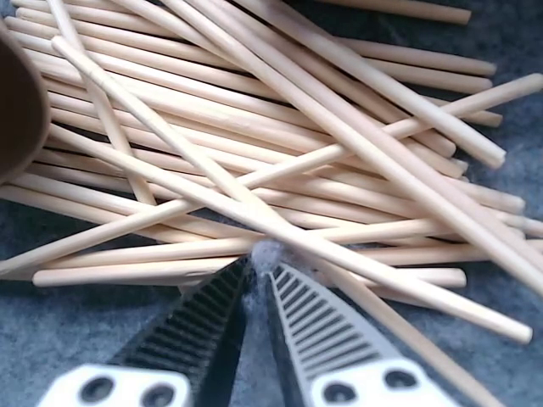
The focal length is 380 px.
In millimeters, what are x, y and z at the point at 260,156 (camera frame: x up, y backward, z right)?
(17, -134, -4)

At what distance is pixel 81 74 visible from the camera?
0.449 ft

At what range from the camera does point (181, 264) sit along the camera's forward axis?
12.8 cm

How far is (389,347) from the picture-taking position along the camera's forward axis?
0.254 ft

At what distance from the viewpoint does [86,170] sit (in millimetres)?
147

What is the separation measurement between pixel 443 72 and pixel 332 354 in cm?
10.5

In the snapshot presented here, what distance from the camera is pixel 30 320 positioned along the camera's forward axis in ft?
0.49

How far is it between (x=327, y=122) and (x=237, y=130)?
3.3 cm

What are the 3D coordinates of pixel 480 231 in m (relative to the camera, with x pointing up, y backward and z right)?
(-0.008, -0.105, 0.057)

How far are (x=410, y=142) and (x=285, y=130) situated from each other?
0.04 meters

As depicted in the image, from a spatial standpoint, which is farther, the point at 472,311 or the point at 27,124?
the point at 27,124

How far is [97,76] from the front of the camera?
0.13 metres

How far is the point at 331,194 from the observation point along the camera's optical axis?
0.13m

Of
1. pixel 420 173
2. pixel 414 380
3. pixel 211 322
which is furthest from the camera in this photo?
pixel 420 173

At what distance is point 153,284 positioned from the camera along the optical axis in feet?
0.44

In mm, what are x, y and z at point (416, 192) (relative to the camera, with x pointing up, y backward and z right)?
(3, -110, 42)

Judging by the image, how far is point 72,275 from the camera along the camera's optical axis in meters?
0.13

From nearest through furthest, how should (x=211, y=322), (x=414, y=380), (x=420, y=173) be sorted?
1. (x=414, y=380)
2. (x=211, y=322)
3. (x=420, y=173)

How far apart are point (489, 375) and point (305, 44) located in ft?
0.41

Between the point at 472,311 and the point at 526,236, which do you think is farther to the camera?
the point at 526,236

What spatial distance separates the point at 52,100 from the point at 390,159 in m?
0.13

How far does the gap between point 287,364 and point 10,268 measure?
107 millimetres

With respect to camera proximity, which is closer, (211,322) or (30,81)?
(211,322)
